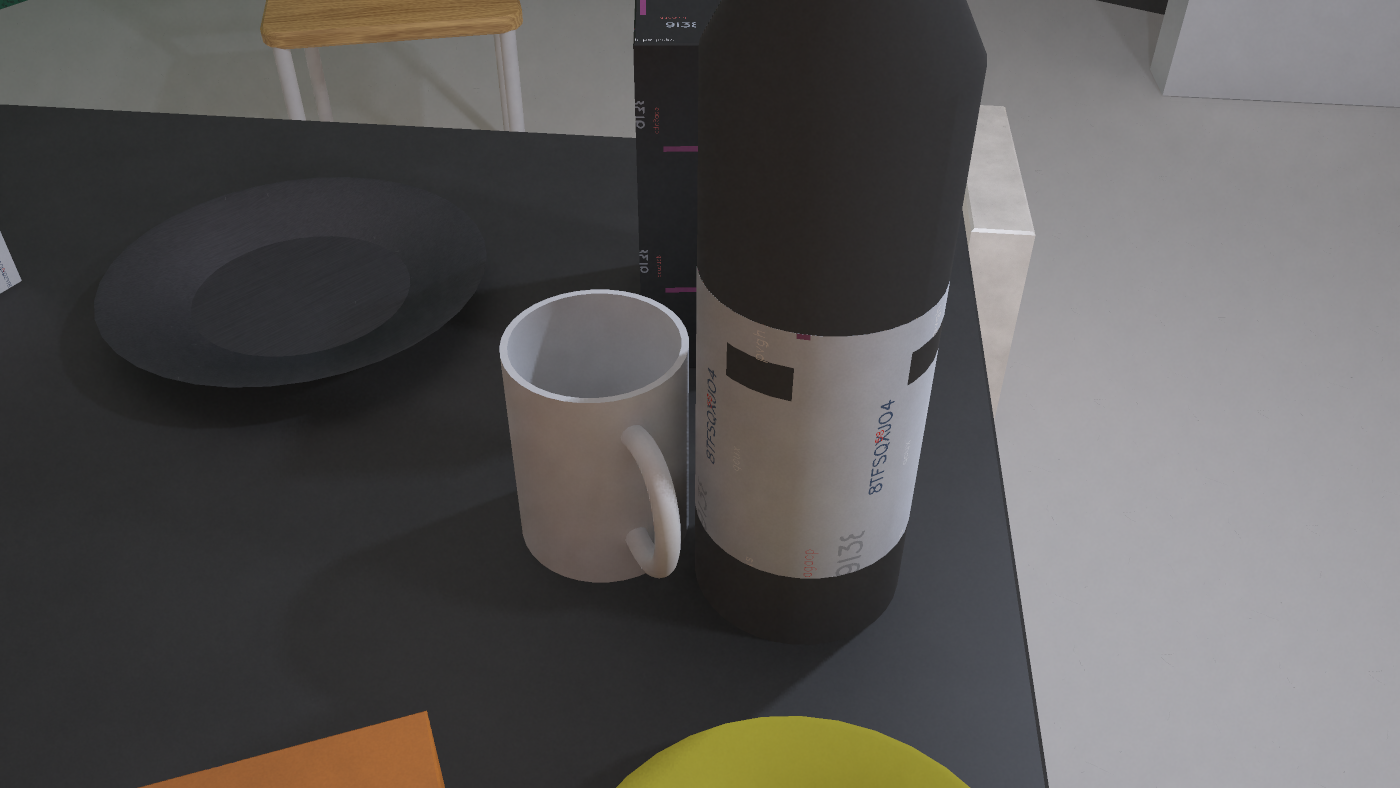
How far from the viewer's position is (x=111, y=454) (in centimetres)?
55.4

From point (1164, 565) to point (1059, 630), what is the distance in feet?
0.70

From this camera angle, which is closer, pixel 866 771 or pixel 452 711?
pixel 866 771

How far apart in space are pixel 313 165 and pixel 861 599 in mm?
507

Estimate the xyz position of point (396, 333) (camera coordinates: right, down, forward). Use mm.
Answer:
(-159, -32, 610)

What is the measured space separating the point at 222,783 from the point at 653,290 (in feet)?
1.01

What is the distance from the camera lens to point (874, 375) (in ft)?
1.26

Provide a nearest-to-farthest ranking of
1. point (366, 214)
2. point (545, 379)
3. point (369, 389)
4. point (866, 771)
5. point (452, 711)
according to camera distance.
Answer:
1. point (866, 771)
2. point (452, 711)
3. point (545, 379)
4. point (369, 389)
5. point (366, 214)

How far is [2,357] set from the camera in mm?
611

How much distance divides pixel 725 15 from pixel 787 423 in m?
0.14

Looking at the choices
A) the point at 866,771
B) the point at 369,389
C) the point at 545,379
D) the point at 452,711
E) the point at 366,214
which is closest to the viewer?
the point at 866,771

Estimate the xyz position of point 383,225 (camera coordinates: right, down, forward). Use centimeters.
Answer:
(-19.1, -10.2, 70.0)

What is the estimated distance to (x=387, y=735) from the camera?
0.36 meters

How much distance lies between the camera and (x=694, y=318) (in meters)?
0.59

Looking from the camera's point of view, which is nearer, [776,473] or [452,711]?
[776,473]

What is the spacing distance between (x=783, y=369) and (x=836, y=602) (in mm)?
118

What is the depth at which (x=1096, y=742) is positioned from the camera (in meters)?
1.42

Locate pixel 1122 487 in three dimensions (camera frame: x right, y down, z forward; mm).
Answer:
(643, 142, 1766)

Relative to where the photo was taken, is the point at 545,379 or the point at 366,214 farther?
the point at 366,214

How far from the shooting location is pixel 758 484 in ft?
1.38

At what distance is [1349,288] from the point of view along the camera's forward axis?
2.19 metres

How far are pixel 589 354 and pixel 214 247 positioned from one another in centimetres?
30.1

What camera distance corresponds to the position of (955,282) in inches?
26.50
